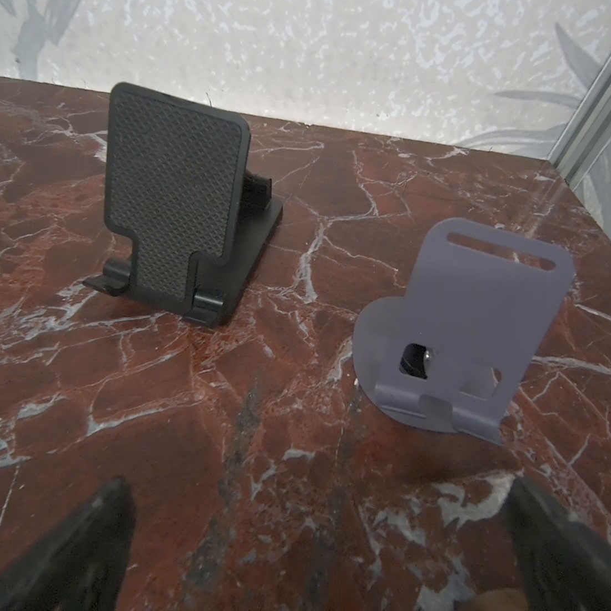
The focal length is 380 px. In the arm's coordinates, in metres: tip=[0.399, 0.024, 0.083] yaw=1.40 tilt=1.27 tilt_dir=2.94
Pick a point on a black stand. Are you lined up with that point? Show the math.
Black stand: pixel (197, 213)
Going straight down, the gripper lands at: (286, 566)
Offset right in the picture: about -0.055 m
Offset up in the picture: about 0.120 m
Picture right, in the arm's axes = (cos(yaw), sin(yaw)) = (cos(1.40), sin(1.40)) = (0.170, 0.985)
Picture up, in the arm's axes = (-sin(yaw), cos(yaw)) = (-0.985, 0.170)
Move = offset right * picture right + offset up * picture up = -0.055 * (0.170, 0.985) + 0.120 * (-0.985, 0.170) = (-0.128, -0.034) m
New position = tip + move = (0.399, 0.024) + (-0.128, -0.034) = (0.271, -0.010) m
Length of the move = sqrt((-0.128)^2 + (-0.034)^2) = 0.132 m
Lined up (within 0.02 m)? 0.132 >= 0.02, so no
